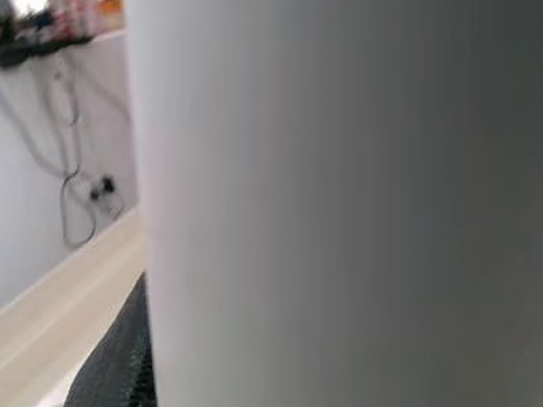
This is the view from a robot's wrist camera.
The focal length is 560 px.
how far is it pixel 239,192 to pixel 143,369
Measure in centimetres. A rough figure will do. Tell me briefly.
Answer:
About 3 cm apart.
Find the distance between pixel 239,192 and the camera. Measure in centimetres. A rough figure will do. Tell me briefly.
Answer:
5 cm.
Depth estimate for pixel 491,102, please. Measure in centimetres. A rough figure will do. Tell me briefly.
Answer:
Around 5 cm.
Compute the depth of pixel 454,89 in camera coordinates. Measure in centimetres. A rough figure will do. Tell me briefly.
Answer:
I'd estimate 5 cm.
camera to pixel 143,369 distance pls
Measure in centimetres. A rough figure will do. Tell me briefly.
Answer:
The camera is 7 cm from pixel 143,369.
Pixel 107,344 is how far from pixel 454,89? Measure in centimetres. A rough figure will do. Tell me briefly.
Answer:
Around 6 cm.
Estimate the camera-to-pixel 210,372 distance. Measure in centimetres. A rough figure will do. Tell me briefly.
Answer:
I'd say 6 cm.
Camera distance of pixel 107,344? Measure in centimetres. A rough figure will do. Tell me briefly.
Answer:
Roughly 8 cm.
